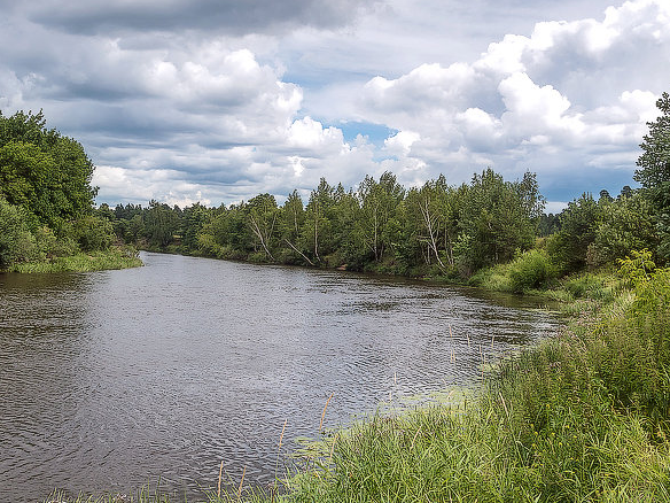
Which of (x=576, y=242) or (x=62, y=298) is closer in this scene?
(x=62, y=298)

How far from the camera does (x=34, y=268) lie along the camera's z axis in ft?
149

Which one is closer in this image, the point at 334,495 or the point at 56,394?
the point at 334,495

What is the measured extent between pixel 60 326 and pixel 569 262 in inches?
1365

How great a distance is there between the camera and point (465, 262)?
60.7 meters

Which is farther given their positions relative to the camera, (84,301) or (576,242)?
(576,242)

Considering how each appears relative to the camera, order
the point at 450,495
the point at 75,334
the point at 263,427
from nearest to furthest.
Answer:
the point at 450,495
the point at 263,427
the point at 75,334

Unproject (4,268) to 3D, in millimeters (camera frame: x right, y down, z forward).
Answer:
(-25387, 1313, 42871)

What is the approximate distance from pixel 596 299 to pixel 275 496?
3006 centimetres

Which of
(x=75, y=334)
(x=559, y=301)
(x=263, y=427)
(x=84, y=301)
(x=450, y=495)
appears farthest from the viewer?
(x=559, y=301)

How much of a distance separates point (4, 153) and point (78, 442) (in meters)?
53.4

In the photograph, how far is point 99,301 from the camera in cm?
2880

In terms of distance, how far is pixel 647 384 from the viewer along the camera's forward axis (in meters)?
7.81

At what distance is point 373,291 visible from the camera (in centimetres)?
4412

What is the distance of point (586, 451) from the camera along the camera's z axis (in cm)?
656

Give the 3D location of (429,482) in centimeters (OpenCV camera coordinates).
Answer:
(83, 217, 586)

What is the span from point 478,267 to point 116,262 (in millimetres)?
38030

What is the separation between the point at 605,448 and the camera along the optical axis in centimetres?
631

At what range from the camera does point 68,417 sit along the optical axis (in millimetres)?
10196

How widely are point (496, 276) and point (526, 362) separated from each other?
41.1 meters

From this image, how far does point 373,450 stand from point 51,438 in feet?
17.9

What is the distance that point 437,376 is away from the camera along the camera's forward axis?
576 inches

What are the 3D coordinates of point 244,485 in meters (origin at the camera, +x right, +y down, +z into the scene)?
(-1.21, 3.02, 7.73)
